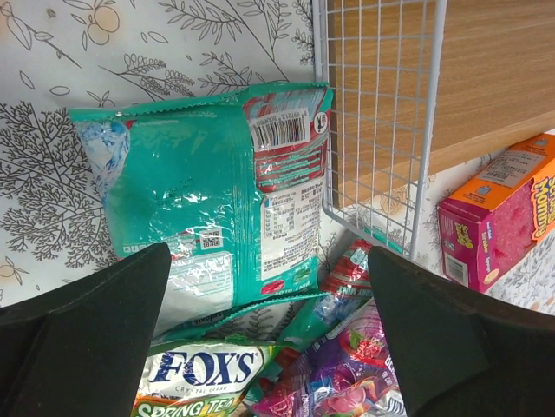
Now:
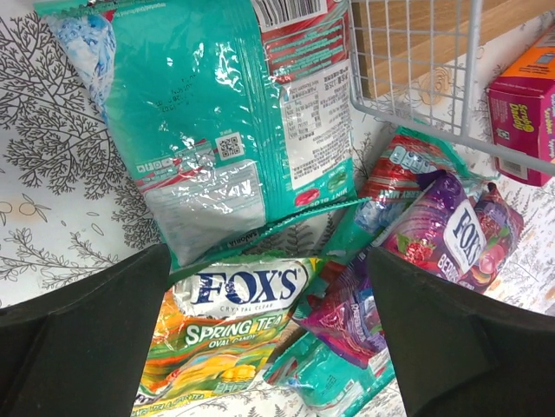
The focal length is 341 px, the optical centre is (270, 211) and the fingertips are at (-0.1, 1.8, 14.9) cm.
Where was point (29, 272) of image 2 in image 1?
out of view
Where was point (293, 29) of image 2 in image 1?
[281, 152]
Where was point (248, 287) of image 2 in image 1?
[206, 368]
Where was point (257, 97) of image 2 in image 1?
[242, 201]
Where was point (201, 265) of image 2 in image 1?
[166, 344]
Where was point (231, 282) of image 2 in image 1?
[190, 362]
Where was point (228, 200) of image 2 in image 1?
[201, 284]
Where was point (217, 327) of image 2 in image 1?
[168, 408]
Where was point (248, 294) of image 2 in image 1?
[205, 375]
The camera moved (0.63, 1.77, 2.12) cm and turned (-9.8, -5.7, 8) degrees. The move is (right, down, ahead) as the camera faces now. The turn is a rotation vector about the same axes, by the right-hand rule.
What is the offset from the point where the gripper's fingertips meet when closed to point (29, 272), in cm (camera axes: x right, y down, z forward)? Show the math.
Same point in image 1: out of view, so can't triangulate
Depth by eye: about 17.7 cm
Right of the camera: about -12.7 cm
Down from the camera: about 3.2 cm
From the fingertips = (right, down, depth) - fingertips = (-12.7, 3.2, 17.7) - (-0.1, 1.8, 14.9) = (-12.6, 1.4, 2.8) cm
Is that point where the fingertips would close? no
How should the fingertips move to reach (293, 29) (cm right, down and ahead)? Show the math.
Same point in image 1: (281, 152)
Lens distortion: small
Corrected for the turn = (281, 152) rotated by (9.8, 5.7, -8) degrees = (303, 85)
Parallax in y = 85 - 29 = 56 px
Pixels from centre = 85 - 211 = -126 px
Depth = (focal length * move down - pixels from centre * move ahead) / parallax = (341 * 1.77 - (-126) * 2.12) / 56 = (603.57 - (-267.12)) / 56 = 870.69 / 56 = 15.5 cm
Right of the camera = (x - centre x) * depth / focal length = (293 - 270) * 15.5 / 341 = 1.0 cm
Down from the camera = (y - centre y) * depth / focal length = (29 - 211) * 15.5 / 341 = -8.3 cm
From the fingertips = (right, down, depth) - fingertips = (1.0, -8.3, 15.5) - (-0.1, 1.8, 14.9) = (1.1, -10.1, 0.6) cm
Is that point where the fingertips would close? no
